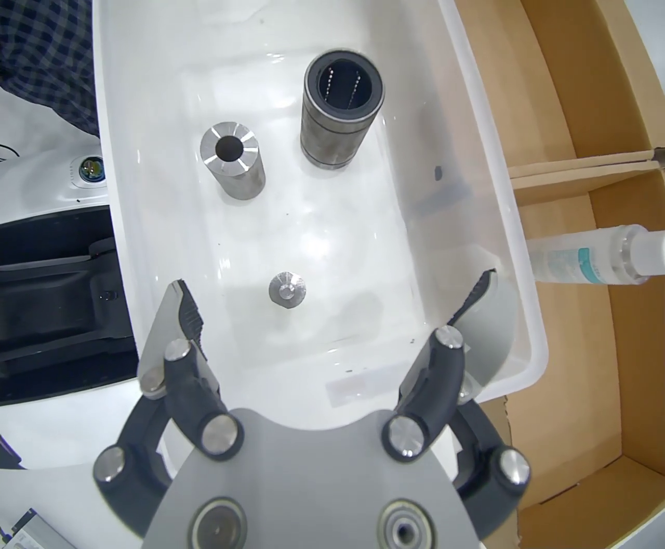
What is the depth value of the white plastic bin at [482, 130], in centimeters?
The camera sees the white plastic bin at [482, 130] at a depth of 12.9 cm.
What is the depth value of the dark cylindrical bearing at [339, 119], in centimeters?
The camera sees the dark cylindrical bearing at [339, 119] at a depth of 14.8 cm.
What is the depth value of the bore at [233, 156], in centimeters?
The camera sees the bore at [233, 156] at a depth of 17.2 cm.
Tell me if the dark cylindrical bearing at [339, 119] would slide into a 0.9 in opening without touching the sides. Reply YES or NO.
NO
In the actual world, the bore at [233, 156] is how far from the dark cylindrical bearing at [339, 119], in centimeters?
Taking depth into account, the bore at [233, 156] and the dark cylindrical bearing at [339, 119] are 7.7 cm apart.
